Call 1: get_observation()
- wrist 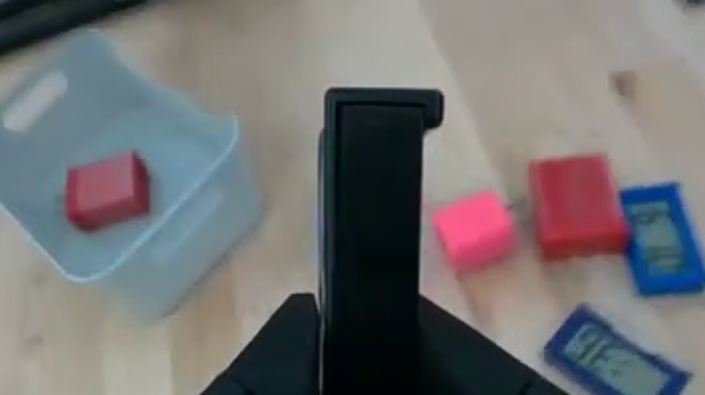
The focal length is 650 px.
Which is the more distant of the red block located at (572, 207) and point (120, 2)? point (120, 2)
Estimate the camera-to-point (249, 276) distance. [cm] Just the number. 42.5
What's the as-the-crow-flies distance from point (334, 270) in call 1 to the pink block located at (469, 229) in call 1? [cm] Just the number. 29.2
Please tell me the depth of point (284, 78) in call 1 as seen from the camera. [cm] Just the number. 51.6
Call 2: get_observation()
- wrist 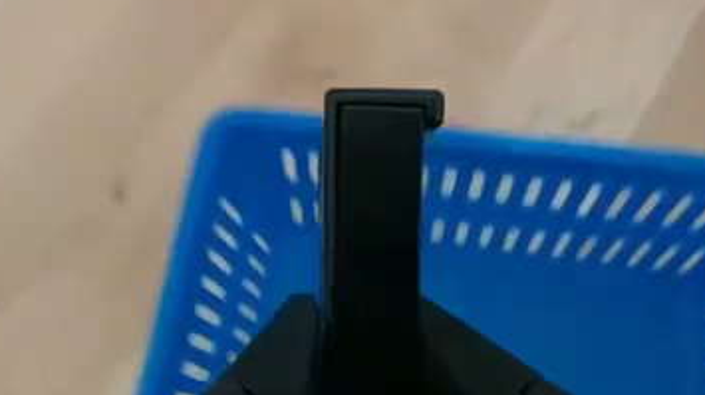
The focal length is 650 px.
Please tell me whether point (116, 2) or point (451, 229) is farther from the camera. point (116, 2)
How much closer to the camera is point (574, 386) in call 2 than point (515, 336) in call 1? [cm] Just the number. 18.2
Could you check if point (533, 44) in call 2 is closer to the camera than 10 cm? no
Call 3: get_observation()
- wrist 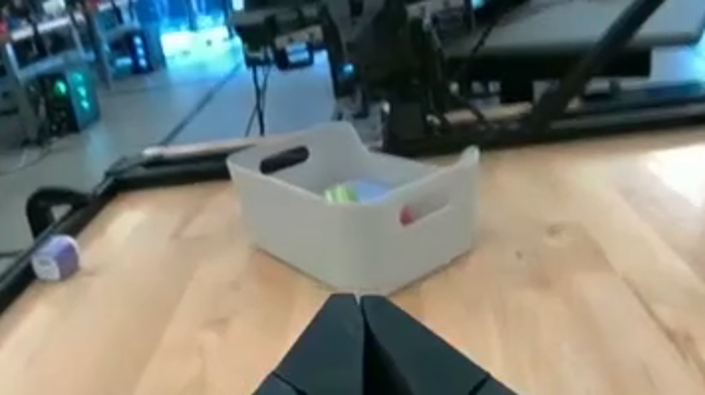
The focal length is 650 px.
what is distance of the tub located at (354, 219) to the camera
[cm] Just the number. 44.6
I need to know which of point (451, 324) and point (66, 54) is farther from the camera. point (66, 54)
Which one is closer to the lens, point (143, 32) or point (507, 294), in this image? point (507, 294)
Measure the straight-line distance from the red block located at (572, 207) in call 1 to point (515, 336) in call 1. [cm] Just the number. 8.0
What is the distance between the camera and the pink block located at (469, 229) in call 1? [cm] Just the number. 37.6
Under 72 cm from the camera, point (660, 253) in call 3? yes
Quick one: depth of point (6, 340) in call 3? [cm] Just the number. 47.8
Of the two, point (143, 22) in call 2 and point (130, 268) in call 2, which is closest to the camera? point (130, 268) in call 2
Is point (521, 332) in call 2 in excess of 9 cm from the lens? yes
